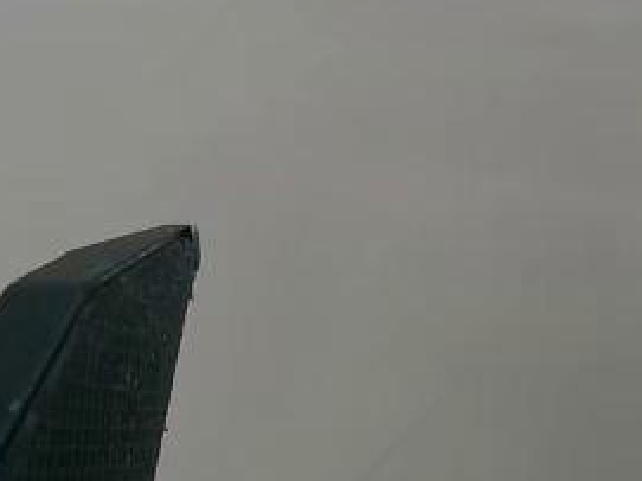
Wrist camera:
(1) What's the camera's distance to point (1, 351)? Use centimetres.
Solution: 7.2 cm.
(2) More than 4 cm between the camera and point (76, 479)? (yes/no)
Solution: Yes.
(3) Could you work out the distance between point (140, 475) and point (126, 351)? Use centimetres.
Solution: 1.2 cm.
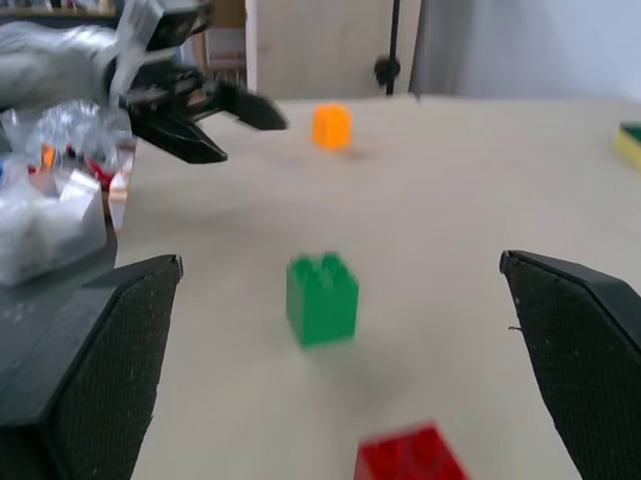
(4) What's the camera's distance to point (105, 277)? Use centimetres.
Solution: 8.3 cm.
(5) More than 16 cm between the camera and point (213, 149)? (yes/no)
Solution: Yes.
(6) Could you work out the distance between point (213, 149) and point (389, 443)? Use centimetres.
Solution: 23.7 cm.
